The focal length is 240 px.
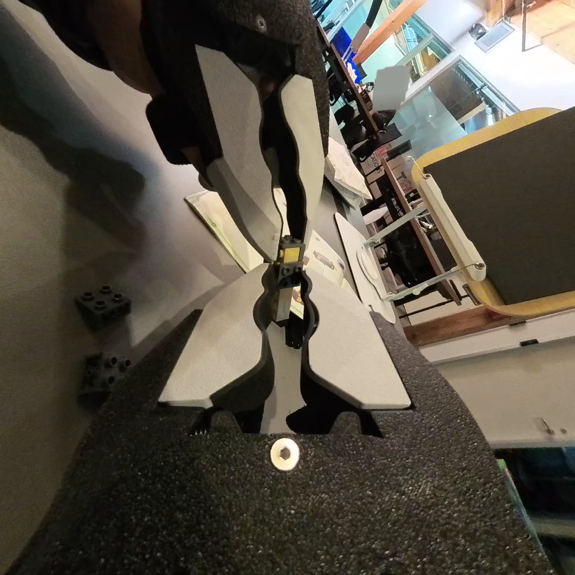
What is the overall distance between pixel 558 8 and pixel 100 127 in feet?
20.440

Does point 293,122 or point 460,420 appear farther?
point 293,122

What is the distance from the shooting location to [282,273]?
13.1cm

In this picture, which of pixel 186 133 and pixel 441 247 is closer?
pixel 186 133

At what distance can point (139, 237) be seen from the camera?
15.0 cm

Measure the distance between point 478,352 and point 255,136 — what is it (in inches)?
148.35

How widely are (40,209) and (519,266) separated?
492mm

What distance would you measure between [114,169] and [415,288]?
1.461 ft

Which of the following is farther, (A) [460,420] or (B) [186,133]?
(B) [186,133]

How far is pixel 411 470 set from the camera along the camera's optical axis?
47 millimetres

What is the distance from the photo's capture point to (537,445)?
2460 millimetres

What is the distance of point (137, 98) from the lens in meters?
0.199

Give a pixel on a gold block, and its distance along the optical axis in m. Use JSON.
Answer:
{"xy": [291, 254], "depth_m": 0.130}

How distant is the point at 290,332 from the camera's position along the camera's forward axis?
21.4 cm

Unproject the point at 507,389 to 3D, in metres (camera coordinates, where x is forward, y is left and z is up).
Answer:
(2.765, -2.518, -1.172)

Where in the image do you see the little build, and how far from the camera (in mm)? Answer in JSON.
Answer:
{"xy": [288, 273], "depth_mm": 132}

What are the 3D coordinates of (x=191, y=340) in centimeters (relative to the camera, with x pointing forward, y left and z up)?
(8.1, 3.2, -1.8)

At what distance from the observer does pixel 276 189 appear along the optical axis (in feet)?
1.078

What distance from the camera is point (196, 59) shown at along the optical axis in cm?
9.4
